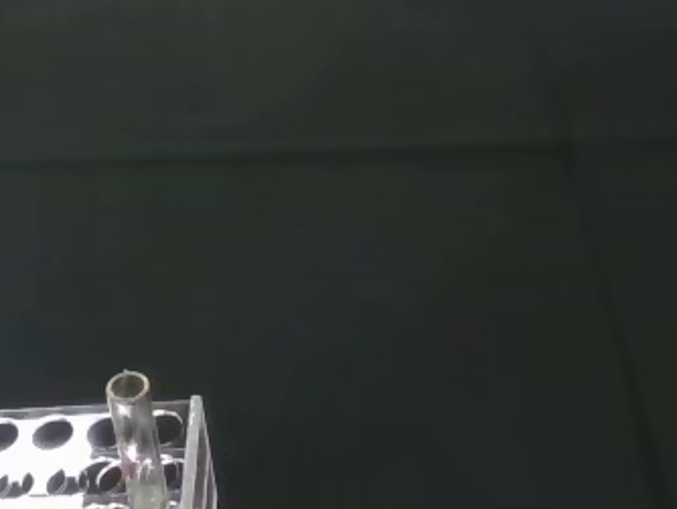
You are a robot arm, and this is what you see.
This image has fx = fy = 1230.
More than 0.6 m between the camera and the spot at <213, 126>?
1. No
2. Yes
2
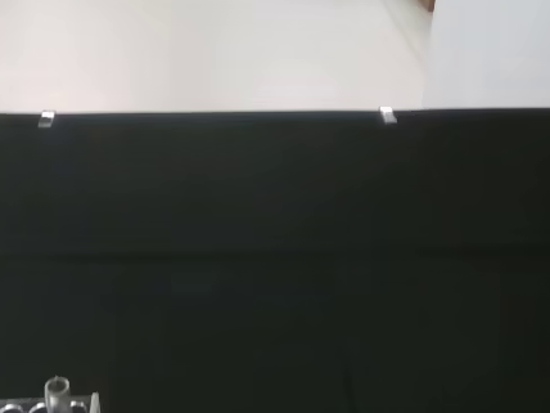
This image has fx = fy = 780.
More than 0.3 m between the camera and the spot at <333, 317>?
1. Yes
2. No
1
